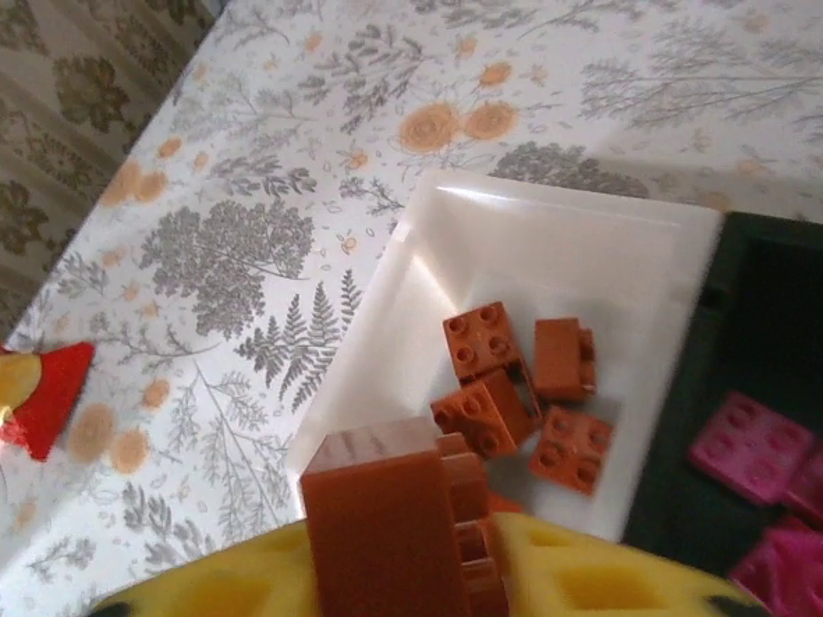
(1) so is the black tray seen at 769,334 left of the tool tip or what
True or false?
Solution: false
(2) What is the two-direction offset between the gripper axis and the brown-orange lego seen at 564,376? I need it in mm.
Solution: 66 mm to the right, 42 mm down
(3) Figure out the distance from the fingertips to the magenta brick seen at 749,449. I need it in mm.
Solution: 171 mm
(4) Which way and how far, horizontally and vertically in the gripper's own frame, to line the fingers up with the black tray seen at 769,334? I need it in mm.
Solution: 149 mm to the right, 23 mm down
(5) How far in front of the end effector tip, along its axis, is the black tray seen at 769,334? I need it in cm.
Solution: 13.1 cm
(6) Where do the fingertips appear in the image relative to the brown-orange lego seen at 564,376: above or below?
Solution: below
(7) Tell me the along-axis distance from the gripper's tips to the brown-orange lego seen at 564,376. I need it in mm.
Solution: 132 mm
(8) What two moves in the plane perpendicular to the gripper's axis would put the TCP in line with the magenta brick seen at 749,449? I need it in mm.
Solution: 130 mm to the right, 55 mm down
